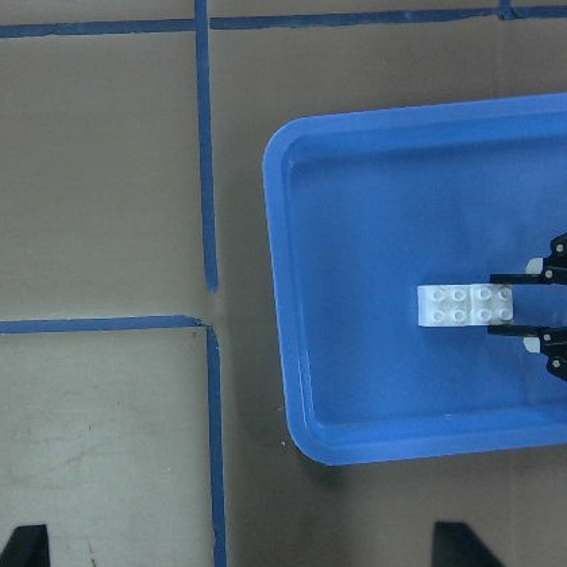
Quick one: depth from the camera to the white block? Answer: The depth is 48.6 cm.
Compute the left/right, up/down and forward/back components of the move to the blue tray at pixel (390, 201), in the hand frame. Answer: The fingertips need to go 14.3 cm to the right, 10.2 cm up and 36.1 cm forward.
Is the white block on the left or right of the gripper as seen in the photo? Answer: Right, as far as I can tell.
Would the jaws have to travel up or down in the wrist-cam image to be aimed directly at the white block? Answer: Nudge it up.
